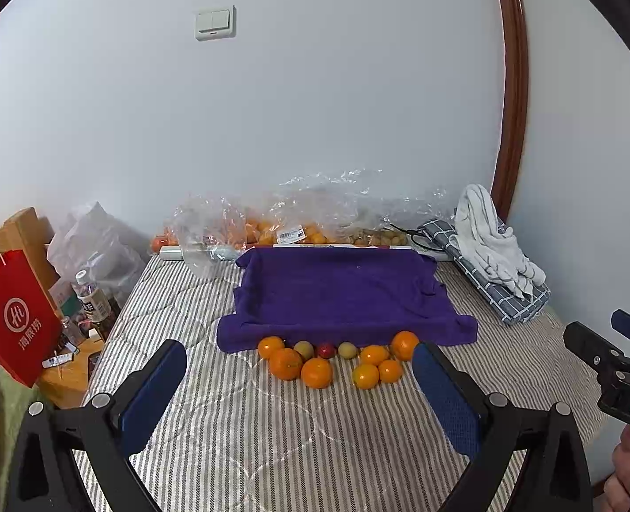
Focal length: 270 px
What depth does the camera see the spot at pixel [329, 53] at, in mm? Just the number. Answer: 477
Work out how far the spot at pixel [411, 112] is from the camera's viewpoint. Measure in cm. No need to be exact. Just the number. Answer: 57
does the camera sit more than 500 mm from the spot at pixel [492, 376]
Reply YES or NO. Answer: NO.
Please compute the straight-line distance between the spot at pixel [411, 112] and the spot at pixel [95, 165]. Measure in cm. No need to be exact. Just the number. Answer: 81
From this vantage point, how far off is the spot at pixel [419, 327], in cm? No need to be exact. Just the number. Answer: 37
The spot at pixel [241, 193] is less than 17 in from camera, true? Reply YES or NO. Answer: NO.
